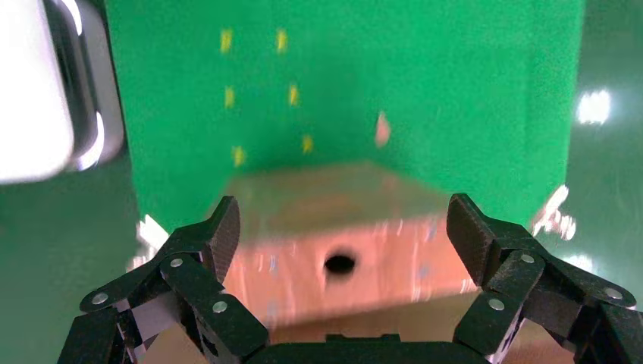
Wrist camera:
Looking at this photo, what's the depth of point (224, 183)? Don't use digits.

Forty-one centimetres

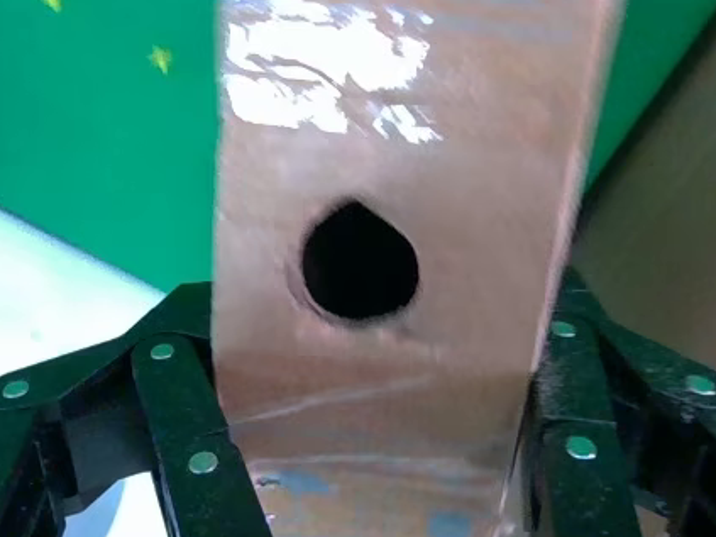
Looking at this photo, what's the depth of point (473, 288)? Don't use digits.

Eleven centimetres

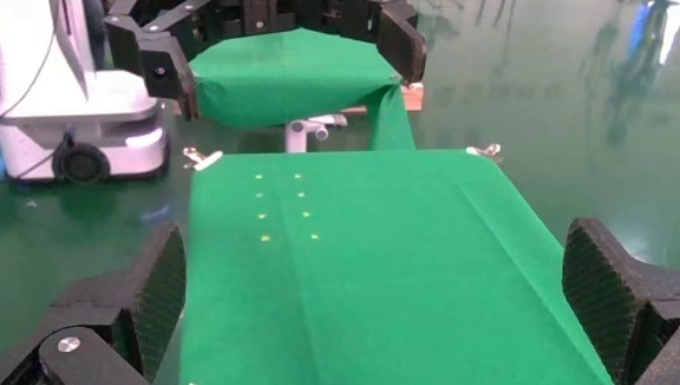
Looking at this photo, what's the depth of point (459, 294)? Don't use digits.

Eighty-two centimetres

